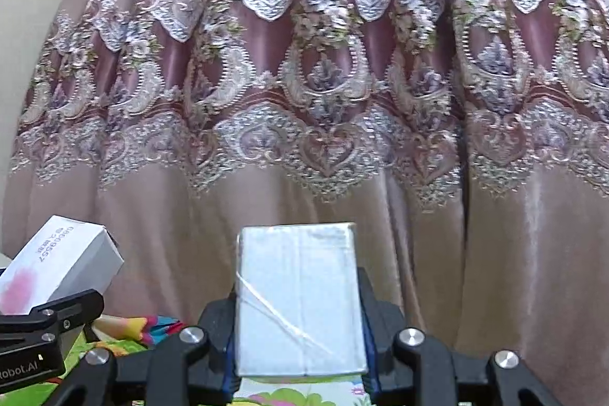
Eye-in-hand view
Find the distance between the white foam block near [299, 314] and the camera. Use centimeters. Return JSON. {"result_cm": 8.3}
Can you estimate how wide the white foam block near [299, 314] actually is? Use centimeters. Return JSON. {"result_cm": 3.3}
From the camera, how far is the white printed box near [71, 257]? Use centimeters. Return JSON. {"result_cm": 15.4}
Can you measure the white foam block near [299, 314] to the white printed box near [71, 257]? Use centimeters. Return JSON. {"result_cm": 15.3}
